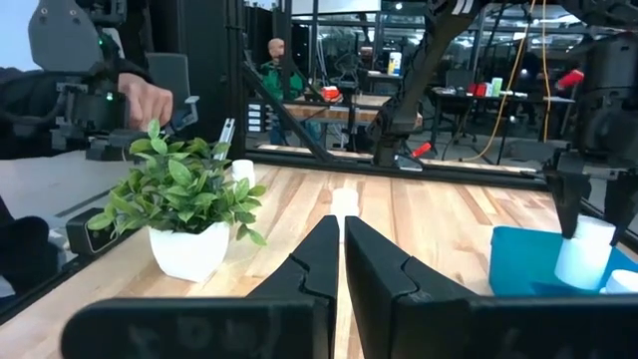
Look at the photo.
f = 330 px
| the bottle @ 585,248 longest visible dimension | 7.5 cm |
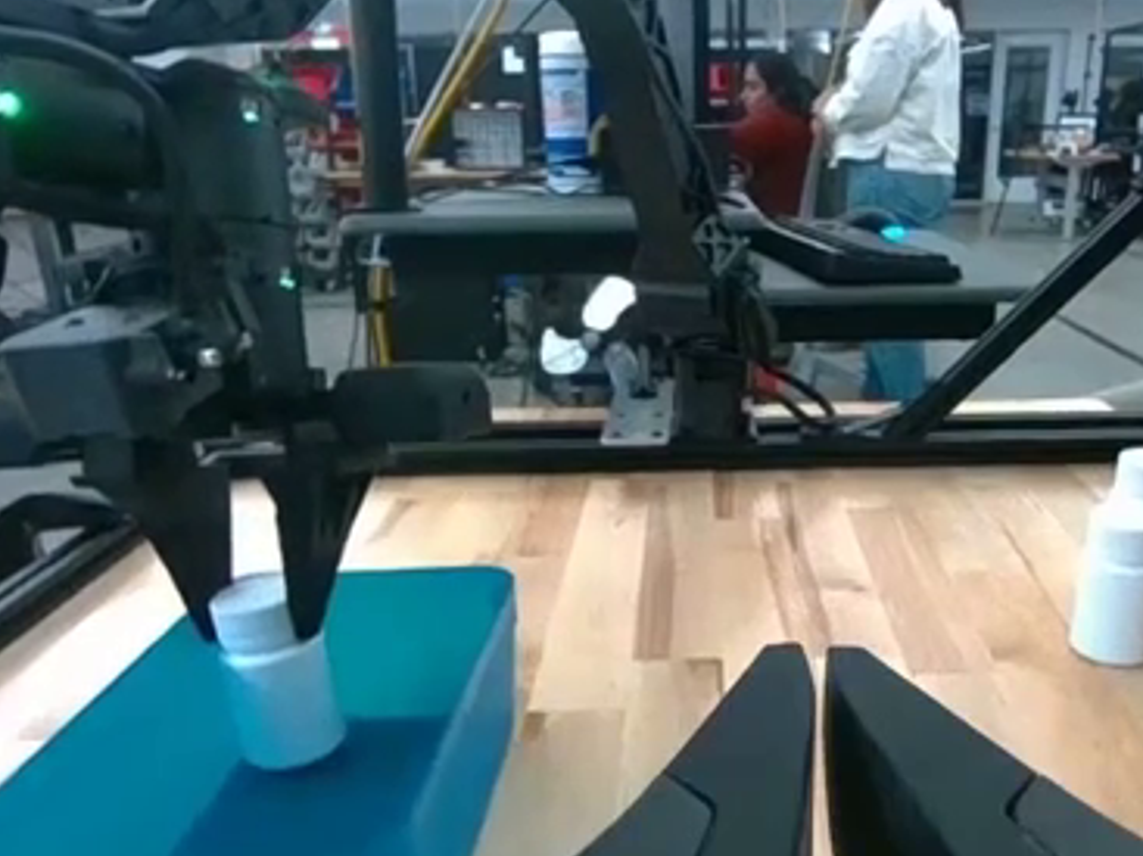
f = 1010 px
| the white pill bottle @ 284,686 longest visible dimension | 7.5 cm |
